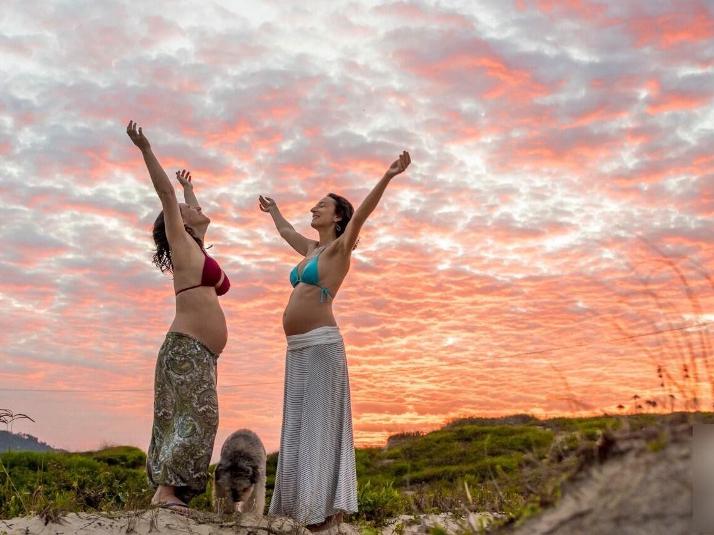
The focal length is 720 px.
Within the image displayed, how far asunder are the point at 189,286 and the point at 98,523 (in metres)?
2.11

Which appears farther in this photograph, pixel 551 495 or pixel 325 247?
pixel 325 247

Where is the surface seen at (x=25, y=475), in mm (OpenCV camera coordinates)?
(-5746, 3613, 12608)

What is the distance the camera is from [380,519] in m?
8.50

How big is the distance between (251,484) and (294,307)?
1.64 meters

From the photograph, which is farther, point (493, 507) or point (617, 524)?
point (493, 507)

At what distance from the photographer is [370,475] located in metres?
15.8

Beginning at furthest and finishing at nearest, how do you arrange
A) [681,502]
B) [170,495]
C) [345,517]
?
[345,517], [170,495], [681,502]

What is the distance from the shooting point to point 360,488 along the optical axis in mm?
10369

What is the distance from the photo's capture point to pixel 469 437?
1784cm

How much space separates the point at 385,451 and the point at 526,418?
4639mm

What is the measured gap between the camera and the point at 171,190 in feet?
21.1

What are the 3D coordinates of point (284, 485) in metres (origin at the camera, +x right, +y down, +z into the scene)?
(-0.67, 2.01, 6.63)

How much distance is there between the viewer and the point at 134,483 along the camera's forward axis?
11324 millimetres

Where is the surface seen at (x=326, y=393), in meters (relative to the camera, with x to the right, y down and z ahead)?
(-0.28, 1.18, 6.71)

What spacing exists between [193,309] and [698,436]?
441cm

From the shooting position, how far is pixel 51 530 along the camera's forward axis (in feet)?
18.0

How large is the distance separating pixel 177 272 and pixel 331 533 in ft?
9.03

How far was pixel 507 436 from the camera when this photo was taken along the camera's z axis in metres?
15.9

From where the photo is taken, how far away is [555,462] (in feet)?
13.8

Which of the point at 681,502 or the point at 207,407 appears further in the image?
the point at 207,407

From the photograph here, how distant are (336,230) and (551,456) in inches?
146

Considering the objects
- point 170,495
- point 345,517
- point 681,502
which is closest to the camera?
point 681,502
